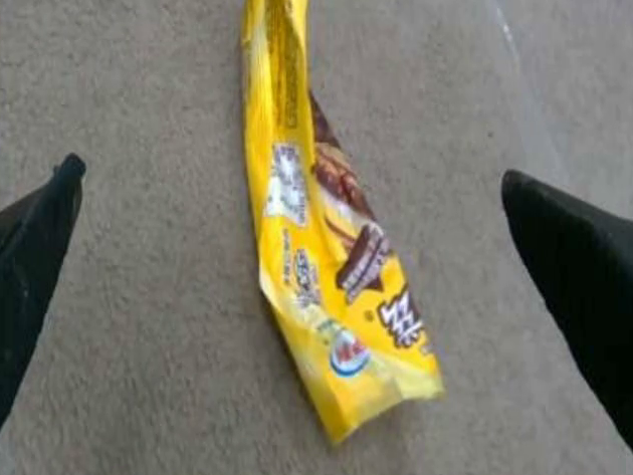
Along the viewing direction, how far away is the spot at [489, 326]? 27.6 centimeters
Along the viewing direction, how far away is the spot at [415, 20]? 33.5 centimeters
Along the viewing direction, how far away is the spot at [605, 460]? 29.1 centimeters
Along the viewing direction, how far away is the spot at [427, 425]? 23.4 centimeters
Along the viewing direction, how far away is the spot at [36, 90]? 18.3 centimeters
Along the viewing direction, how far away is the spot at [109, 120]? 19.6 centimeters
